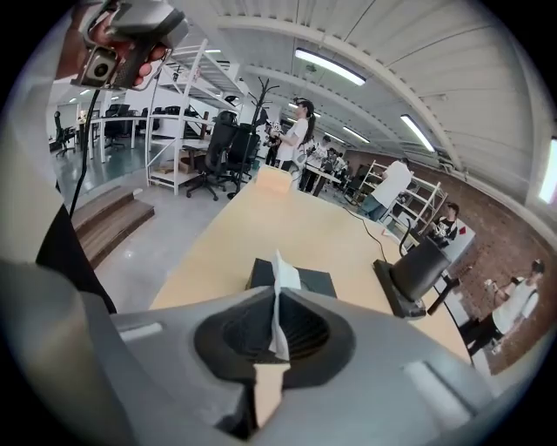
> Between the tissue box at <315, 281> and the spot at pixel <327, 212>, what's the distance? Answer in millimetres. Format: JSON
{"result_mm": 510}
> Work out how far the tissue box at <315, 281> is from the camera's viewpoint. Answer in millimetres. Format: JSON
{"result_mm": 159}
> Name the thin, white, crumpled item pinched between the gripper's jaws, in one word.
Tissue
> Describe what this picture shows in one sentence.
A gripper holds a white tissue above a dark box on a light wooden table, with several people, shelves and office chairs in the large room behind.
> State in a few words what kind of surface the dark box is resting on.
A light wooden tabletop
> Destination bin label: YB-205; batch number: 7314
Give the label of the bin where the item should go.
The item should go in the bin labelled YB-205.
